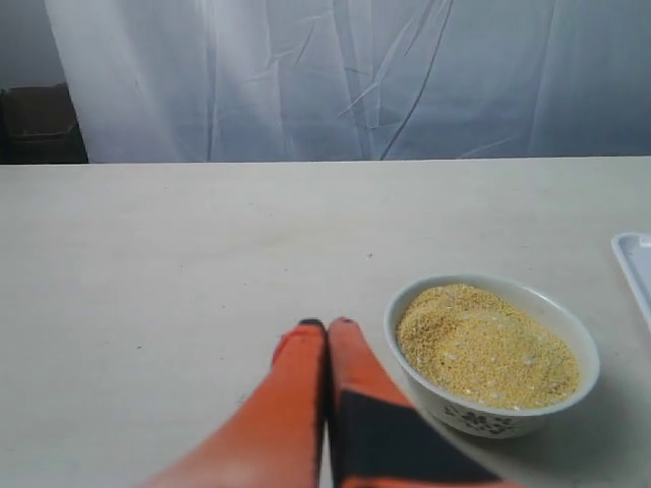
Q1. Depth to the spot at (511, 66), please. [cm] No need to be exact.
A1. Looks like 74 cm.

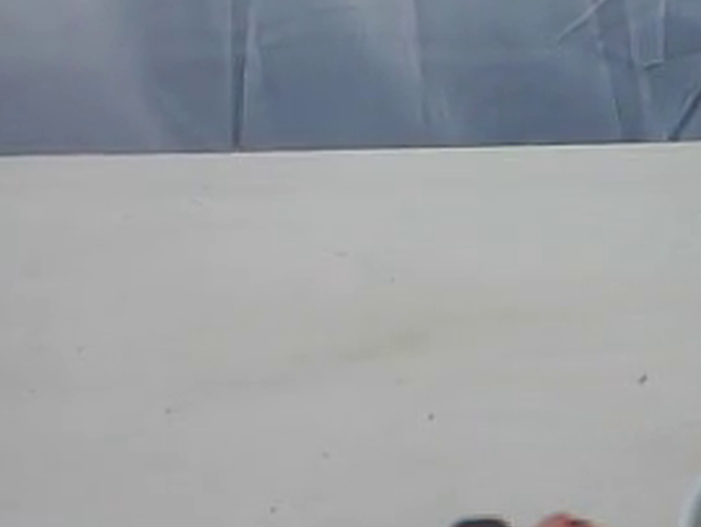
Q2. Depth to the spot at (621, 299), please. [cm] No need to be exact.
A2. Looks like 53 cm.

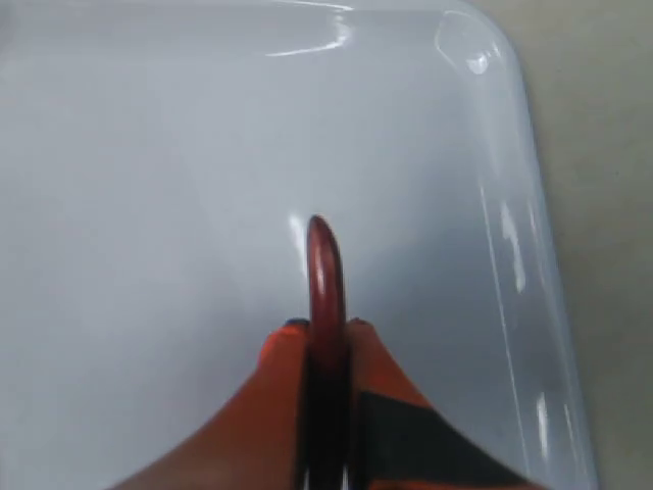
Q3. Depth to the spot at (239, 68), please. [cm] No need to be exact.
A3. Looks like 16 cm.

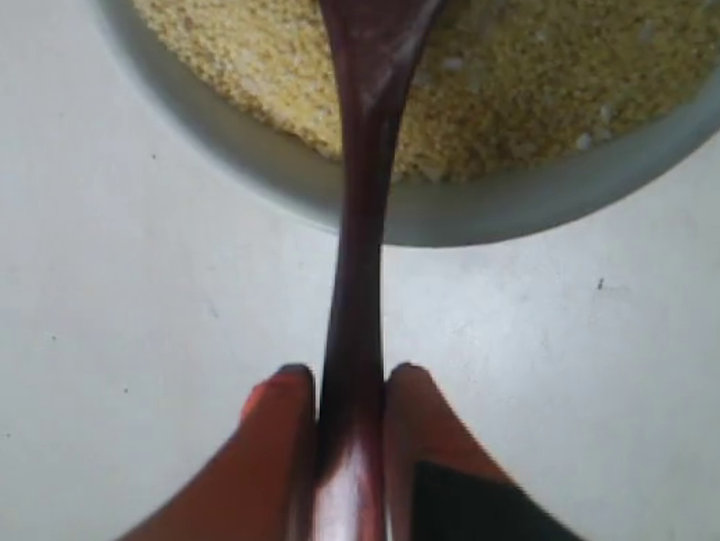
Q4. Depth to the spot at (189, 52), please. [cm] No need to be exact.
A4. Looks like 13 cm.

